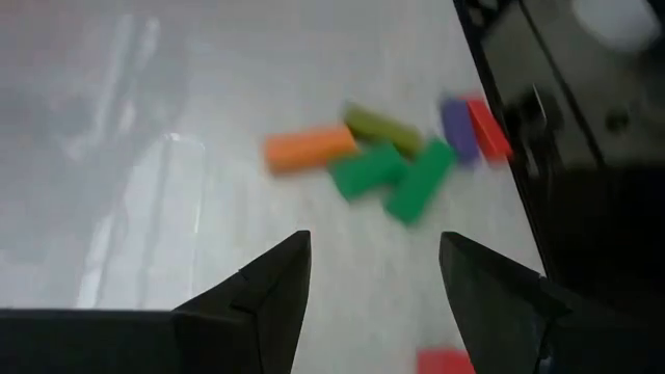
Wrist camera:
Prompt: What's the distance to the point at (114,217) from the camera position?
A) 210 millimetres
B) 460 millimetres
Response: A) 210 millimetres

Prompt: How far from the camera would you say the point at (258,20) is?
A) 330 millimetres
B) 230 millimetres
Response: A) 330 millimetres

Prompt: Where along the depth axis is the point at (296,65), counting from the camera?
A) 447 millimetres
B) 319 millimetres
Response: B) 319 millimetres

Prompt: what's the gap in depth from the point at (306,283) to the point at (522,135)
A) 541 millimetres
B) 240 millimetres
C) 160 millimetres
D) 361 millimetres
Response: B) 240 millimetres

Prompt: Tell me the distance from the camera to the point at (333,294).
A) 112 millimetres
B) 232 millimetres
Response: B) 232 millimetres

